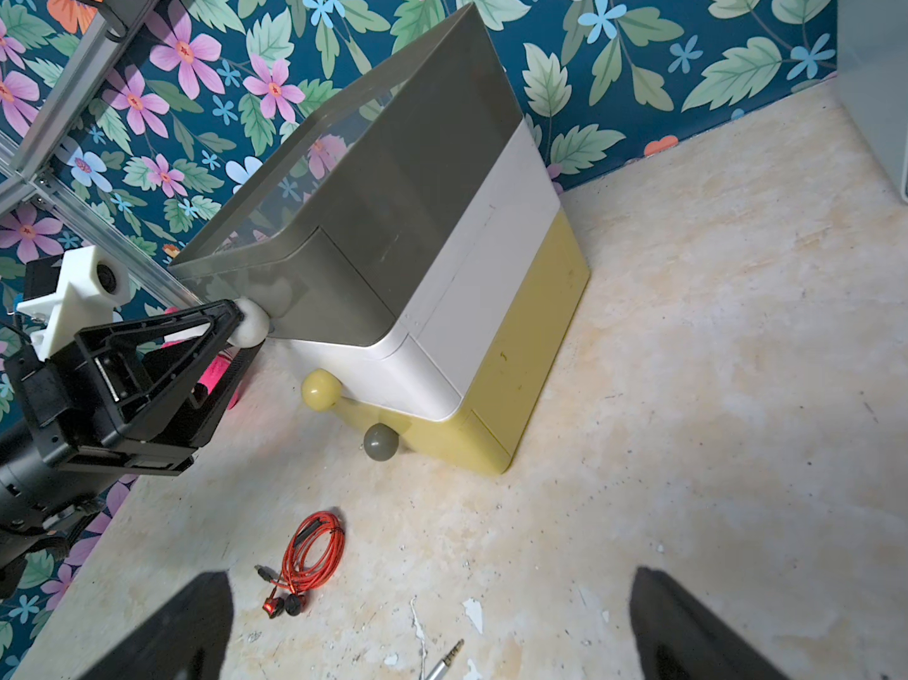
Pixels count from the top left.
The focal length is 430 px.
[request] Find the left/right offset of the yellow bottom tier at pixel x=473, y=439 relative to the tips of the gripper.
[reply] right: 3.4 cm
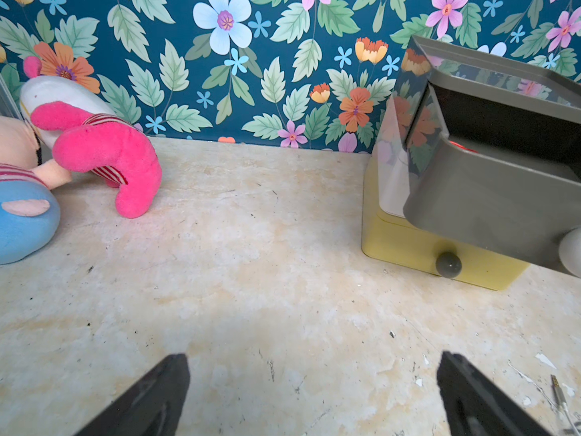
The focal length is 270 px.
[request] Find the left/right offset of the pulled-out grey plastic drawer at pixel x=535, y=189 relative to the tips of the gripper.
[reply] right: 12.2 cm
